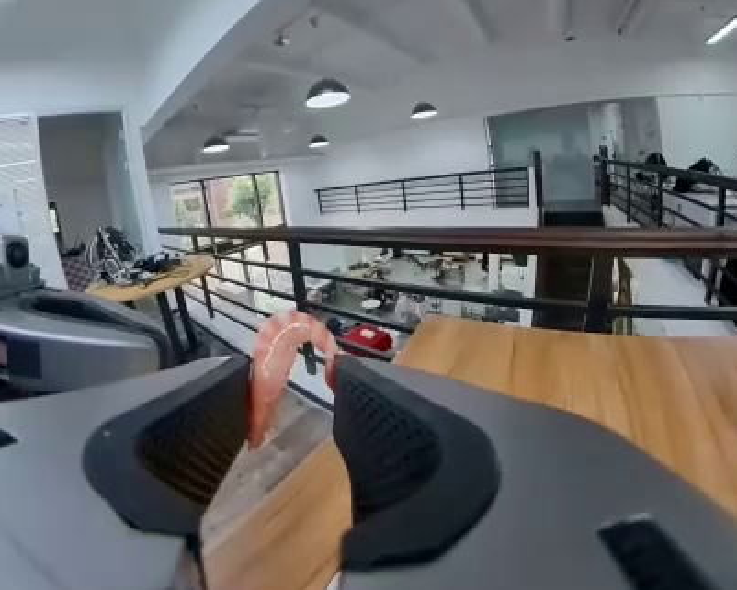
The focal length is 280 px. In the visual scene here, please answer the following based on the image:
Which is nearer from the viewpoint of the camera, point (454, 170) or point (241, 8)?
point (241, 8)

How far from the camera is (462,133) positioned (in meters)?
5.248

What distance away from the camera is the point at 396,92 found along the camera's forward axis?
5251 millimetres

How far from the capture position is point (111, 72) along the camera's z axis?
1.330m

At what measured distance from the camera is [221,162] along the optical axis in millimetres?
4858

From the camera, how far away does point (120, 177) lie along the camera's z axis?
2.046 m

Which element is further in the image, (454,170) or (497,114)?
(454,170)

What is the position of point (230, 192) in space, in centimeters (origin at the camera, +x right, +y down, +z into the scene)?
(-354.8, -263.5, 625.2)

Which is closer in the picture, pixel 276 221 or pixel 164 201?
pixel 164 201

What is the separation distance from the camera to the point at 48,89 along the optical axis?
92.1 centimetres

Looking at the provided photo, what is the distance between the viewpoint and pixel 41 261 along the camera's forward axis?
4.530 ft

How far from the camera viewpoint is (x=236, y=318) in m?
2.093

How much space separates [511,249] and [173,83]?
2.315m

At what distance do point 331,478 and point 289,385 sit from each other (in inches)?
51.65

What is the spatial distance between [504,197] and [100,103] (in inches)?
263.92

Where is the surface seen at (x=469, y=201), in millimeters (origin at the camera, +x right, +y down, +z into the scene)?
(2246, -1918, 5843)

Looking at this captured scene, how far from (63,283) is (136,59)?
8.009 ft
